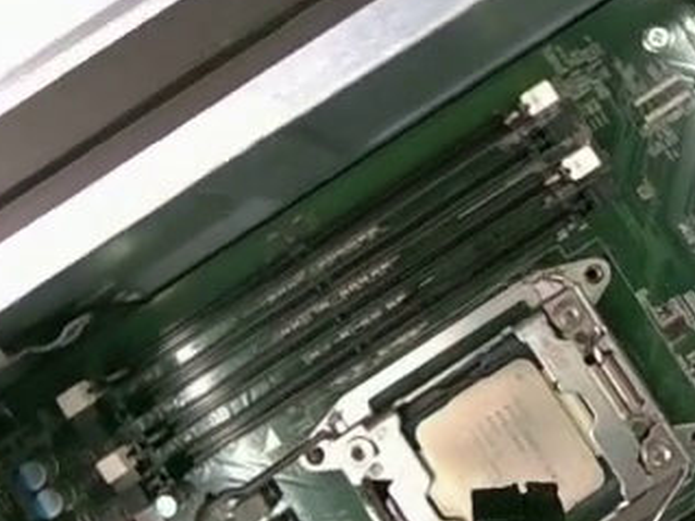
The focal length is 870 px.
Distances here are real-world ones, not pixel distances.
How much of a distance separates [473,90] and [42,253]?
16.2cm

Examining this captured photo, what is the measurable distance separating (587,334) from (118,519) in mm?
143

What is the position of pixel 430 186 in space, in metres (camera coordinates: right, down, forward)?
(0.024, -0.021, 0.243)

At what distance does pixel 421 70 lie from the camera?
0.188 metres

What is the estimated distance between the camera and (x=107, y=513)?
0.861 ft

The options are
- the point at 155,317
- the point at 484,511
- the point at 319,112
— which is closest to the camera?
the point at 319,112

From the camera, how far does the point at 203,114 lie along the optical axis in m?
0.099

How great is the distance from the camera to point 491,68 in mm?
237

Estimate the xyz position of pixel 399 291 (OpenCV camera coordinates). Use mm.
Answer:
(15, 8, 246)

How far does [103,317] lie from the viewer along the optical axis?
258mm

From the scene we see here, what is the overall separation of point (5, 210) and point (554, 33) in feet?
0.570

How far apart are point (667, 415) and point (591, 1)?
119 mm

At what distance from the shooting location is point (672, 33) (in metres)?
0.234

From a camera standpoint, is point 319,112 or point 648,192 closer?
point 319,112

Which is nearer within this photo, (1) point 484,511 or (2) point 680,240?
(1) point 484,511

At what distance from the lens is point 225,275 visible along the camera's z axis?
253 mm

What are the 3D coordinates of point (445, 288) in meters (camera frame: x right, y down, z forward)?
(0.028, 0.008, 0.244)

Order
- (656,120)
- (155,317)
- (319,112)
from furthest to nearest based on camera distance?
(155,317)
(656,120)
(319,112)

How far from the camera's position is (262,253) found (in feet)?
0.823

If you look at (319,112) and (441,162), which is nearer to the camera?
(319,112)

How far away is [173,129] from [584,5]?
0.165m

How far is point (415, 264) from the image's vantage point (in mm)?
244
